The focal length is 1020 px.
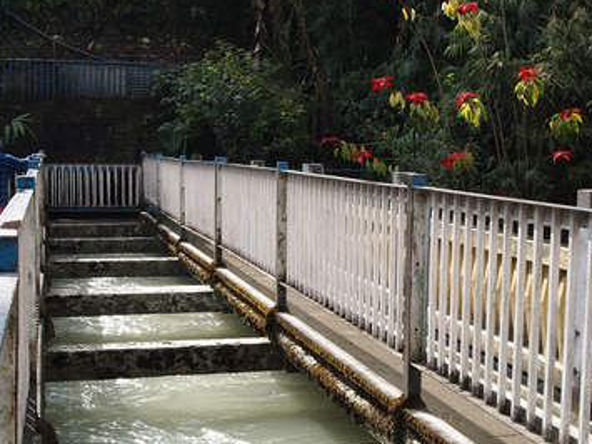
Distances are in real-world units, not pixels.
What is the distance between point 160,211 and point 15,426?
43.5 ft

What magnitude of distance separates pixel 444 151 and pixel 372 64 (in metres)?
6.98

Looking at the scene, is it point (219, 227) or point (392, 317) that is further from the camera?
point (219, 227)

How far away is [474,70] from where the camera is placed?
11551mm

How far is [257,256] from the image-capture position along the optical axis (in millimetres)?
8544

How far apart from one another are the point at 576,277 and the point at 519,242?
0.38 m

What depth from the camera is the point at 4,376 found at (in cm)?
193

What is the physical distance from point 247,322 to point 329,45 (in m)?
10.3

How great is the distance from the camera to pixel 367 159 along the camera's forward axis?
14300 millimetres

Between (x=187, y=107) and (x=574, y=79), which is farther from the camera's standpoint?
(x=187, y=107)

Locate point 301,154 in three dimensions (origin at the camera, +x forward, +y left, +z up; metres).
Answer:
(16.57, -0.09, 1.08)

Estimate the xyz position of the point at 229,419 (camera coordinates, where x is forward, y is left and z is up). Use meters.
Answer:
(6.10, 0.40, -1.19)

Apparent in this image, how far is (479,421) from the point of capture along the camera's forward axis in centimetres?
455

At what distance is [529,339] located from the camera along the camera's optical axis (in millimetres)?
3925

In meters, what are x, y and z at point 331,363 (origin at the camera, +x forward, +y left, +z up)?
(5.97, -0.21, -0.83)

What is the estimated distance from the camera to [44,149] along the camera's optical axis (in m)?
20.8

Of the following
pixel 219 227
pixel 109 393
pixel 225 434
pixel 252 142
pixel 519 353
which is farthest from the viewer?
pixel 252 142

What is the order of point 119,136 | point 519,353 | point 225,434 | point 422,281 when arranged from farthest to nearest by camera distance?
point 119,136 > point 225,434 > point 422,281 > point 519,353

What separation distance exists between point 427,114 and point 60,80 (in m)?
12.2

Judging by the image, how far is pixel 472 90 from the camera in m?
11.9

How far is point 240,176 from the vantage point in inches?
360

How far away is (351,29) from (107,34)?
8.76 m
